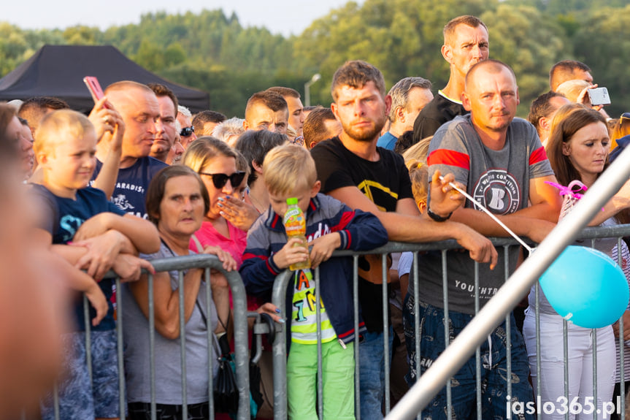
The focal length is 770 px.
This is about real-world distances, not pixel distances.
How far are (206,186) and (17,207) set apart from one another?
2736 mm

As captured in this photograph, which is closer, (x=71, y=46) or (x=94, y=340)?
(x=94, y=340)

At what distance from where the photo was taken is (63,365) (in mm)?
2789

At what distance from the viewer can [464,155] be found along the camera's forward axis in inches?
157

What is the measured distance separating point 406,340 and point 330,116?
8.83ft

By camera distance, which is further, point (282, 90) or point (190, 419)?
point (282, 90)

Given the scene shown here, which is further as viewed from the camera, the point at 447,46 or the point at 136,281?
the point at 447,46

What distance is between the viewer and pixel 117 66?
16328 millimetres

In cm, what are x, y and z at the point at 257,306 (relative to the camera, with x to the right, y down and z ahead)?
(-29, 48, 386)

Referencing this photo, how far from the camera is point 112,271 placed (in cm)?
316

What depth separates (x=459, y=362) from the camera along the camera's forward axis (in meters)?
1.94

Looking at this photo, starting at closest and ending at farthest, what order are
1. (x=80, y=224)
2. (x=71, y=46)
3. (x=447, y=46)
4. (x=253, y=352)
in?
1. (x=80, y=224)
2. (x=253, y=352)
3. (x=447, y=46)
4. (x=71, y=46)

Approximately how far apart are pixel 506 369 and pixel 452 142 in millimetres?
1226

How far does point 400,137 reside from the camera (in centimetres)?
625

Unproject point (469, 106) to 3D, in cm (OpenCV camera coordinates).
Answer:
(86, -58, 429)

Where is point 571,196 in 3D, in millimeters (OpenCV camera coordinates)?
(1346, -69, 4035)

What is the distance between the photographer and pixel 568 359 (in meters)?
4.14

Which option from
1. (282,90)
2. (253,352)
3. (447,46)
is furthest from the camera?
(282,90)

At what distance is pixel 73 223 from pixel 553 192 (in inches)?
98.1

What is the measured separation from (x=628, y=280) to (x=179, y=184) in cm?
280

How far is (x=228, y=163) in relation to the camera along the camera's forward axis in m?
3.97

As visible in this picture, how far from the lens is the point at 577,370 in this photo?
4.15 m

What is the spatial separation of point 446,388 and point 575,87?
3.85m
